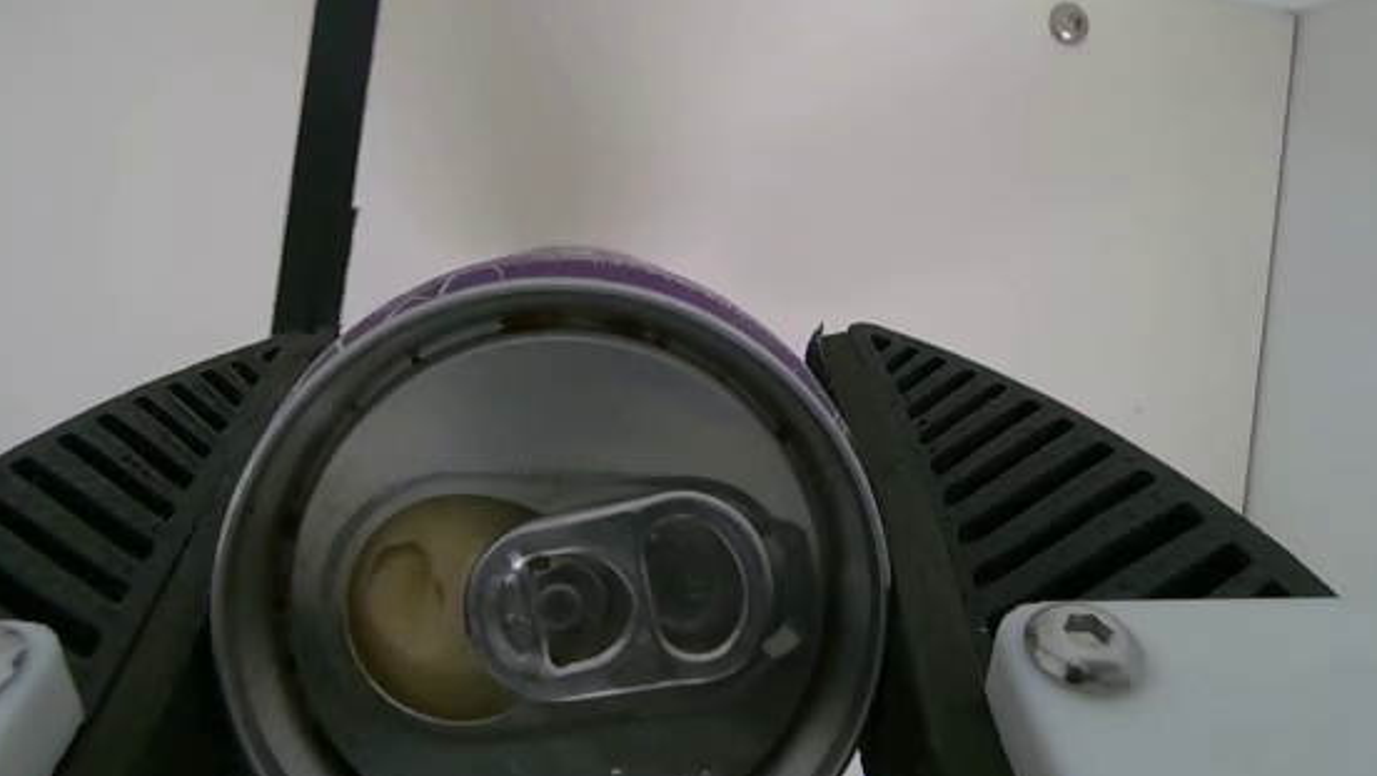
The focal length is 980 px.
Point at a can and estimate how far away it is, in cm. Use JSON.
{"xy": [555, 570], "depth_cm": 8.0}
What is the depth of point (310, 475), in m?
0.082
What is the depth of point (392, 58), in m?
0.290
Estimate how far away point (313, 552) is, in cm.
8.2
